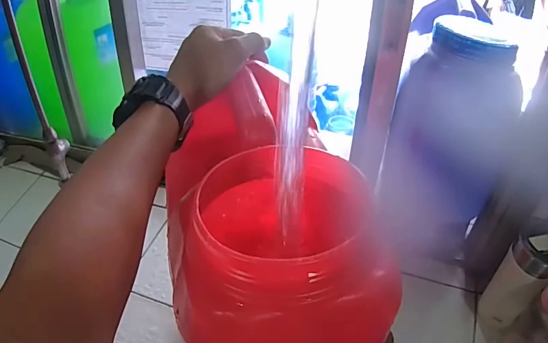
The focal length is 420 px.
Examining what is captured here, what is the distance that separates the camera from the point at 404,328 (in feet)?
2.03

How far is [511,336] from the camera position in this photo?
57.3 cm

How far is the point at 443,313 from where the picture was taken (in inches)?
25.23

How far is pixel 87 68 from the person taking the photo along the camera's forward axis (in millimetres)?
843

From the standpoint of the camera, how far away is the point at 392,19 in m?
0.54

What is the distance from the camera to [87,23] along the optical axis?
0.81 m

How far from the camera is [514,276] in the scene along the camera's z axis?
540mm

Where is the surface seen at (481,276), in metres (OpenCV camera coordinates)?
(0.376, 0.179, 0.679)

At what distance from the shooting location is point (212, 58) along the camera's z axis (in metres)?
0.37

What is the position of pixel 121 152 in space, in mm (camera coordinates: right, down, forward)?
(-101, -15, 269)

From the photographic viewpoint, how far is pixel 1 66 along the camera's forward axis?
90.5cm
